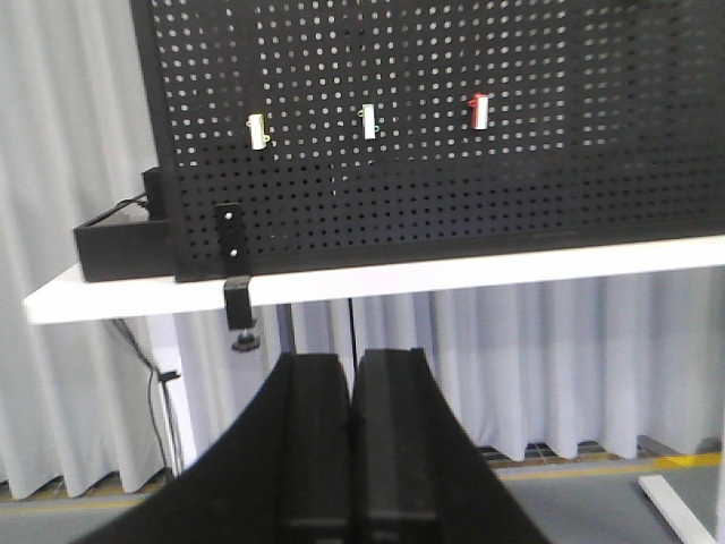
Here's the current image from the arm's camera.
(1) Tell me the distance between the camera and the spot at pixel (112, 83).
Solution: 131.1 centimeters
(2) What's nearer the camera in this picture, the spot at pixel (590, 236) or the spot at pixel (120, 500)?
Solution: the spot at pixel (590, 236)
(3) How much more depth does the spot at pixel (552, 366) have than the spot at pixel (255, 342)?
Solution: 82.4 centimeters
(4) Where along the depth axis is the spot at pixel (204, 23), counting from the camera?
Solution: 61.4 centimeters
(5) Can you tell how far the spot at pixel (412, 217) is from the camera?
Solution: 67.4 centimeters
(6) The spot at pixel (204, 23) is how far from the spot at pixel (412, 217)?
Solution: 31.9 centimeters
